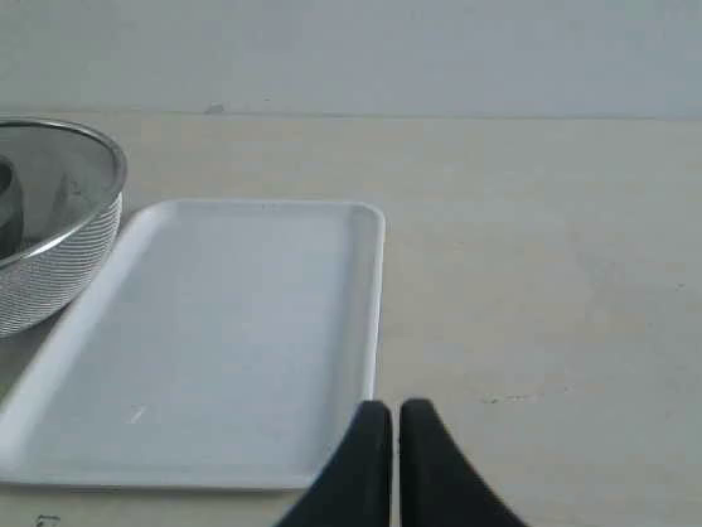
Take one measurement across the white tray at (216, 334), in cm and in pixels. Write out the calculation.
Physical span ≈ 19.0 cm
Opposite edges: (45, 341), (376, 347)
Apparent span = √((376 - 45)² + (347 - 341)²) = 331 px
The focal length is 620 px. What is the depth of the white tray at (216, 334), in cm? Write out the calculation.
Depth = focal length × physical span / apparent span = 620 × 19.0 / 331 = 35.6 cm
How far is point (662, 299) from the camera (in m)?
0.411
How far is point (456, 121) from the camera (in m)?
0.646
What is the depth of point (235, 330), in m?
0.385
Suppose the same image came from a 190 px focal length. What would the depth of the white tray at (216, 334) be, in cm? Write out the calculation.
Depth = focal length × physical span / apparent span = 190 × 19.0 / 331 = 10.9 cm
